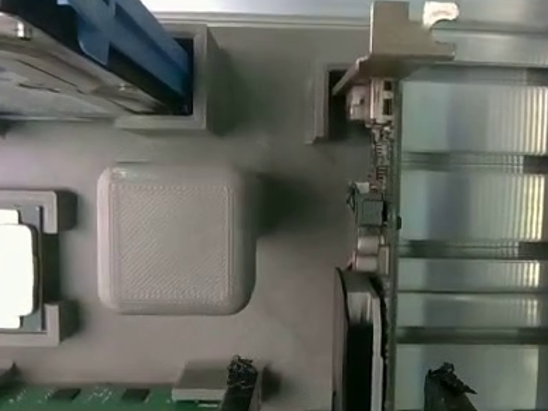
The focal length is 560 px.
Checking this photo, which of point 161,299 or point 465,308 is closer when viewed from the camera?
point 161,299

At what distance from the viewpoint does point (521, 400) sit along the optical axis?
0.821 ft

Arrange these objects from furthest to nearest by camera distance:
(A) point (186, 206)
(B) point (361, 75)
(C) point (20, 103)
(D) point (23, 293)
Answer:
1. (D) point (23, 293)
2. (C) point (20, 103)
3. (B) point (361, 75)
4. (A) point (186, 206)

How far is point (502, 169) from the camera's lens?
0.802 ft

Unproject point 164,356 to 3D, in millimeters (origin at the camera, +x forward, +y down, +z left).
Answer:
(251, 68, 49)

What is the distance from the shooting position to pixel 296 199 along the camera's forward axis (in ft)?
0.802

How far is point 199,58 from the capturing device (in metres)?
0.203

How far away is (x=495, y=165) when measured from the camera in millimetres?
245

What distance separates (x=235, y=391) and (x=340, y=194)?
0.127 meters

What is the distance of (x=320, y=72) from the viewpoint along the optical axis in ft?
0.663

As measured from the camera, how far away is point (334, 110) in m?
0.209

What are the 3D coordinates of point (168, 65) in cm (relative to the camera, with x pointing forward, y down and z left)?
(17.9, -4.4, 3.3)

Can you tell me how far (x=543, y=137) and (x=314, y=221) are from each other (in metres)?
0.110

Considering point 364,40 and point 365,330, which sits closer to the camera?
point 365,330

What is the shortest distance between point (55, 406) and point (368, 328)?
0.454 feet

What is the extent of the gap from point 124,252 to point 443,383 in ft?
0.272

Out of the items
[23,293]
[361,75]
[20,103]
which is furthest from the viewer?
[23,293]

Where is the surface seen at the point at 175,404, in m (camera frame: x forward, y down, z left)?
(0.230, 0.082, 0.040)

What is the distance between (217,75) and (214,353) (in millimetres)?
121

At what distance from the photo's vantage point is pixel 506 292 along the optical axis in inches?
9.76

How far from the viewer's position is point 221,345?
0.250 m
